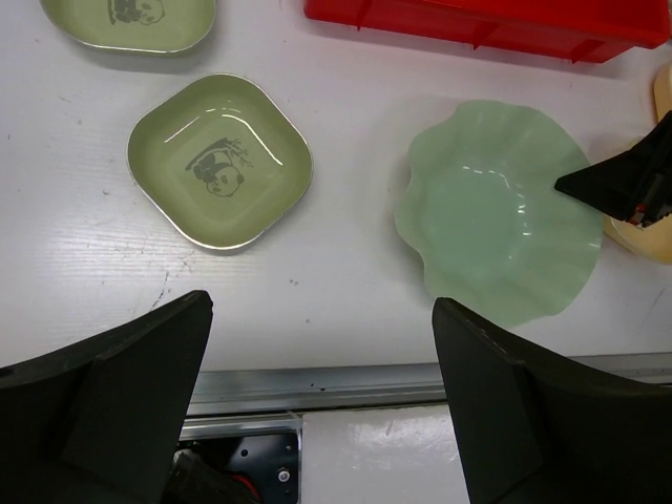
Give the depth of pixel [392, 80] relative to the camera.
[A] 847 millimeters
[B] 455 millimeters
B

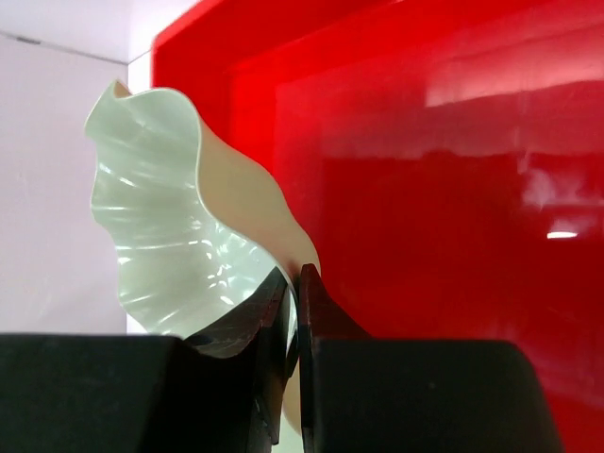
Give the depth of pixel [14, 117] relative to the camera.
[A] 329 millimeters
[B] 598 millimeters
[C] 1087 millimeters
B

